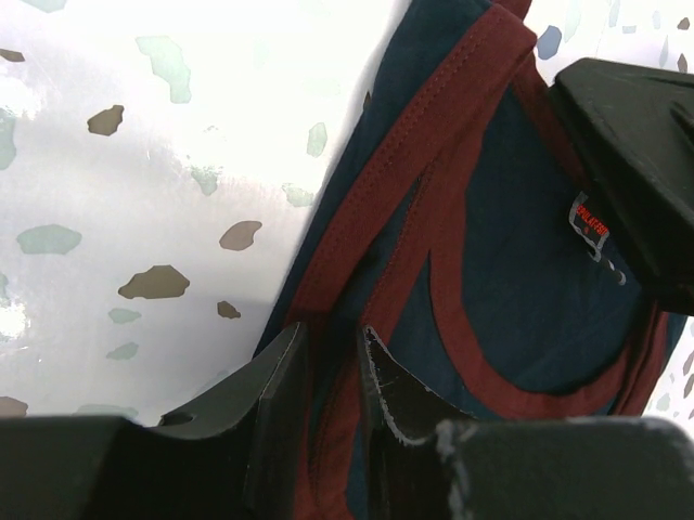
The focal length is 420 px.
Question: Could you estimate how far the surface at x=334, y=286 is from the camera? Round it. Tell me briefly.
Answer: The camera is separated from the surface at x=334, y=286 by 15 cm.

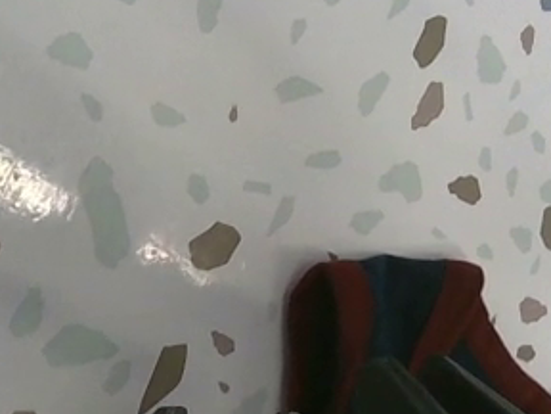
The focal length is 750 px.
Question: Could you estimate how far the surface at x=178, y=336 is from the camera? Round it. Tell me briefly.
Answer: The camera is separated from the surface at x=178, y=336 by 24 cm.

